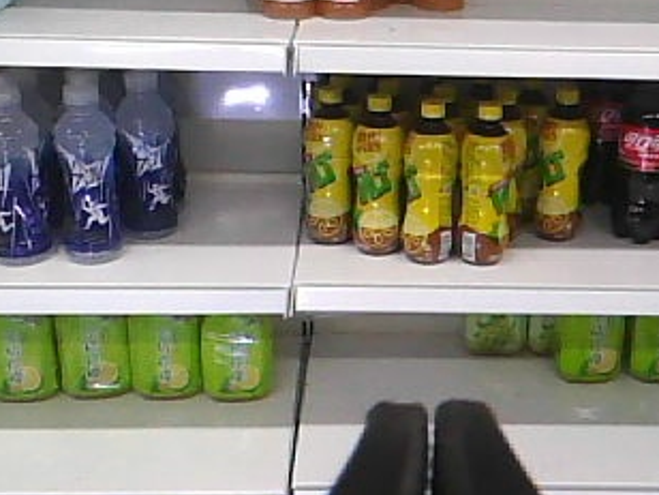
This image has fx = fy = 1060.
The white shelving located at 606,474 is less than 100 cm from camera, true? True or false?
False
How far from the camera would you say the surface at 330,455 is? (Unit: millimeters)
Roughly 1405 mm.
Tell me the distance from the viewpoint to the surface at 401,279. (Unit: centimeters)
129.5 cm from the camera.
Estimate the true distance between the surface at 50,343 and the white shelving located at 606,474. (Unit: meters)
They're about 0.770 m apart.
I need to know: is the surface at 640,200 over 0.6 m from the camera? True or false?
True
